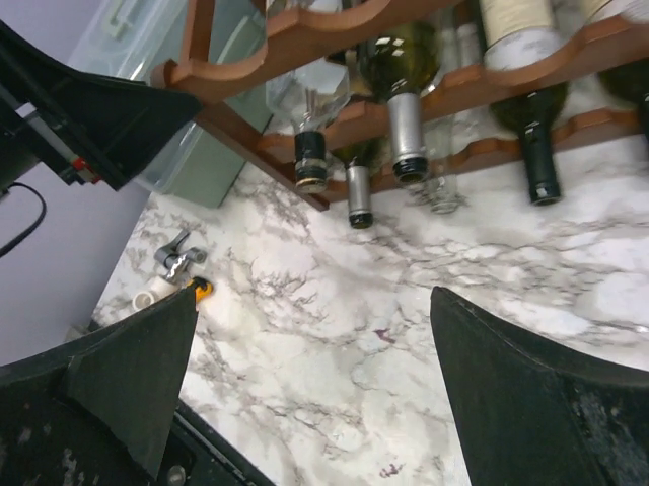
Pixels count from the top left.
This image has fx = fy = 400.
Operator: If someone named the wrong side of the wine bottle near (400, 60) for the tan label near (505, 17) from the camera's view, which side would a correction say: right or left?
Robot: right
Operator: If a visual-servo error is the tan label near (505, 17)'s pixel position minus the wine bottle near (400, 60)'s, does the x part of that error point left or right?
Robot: right
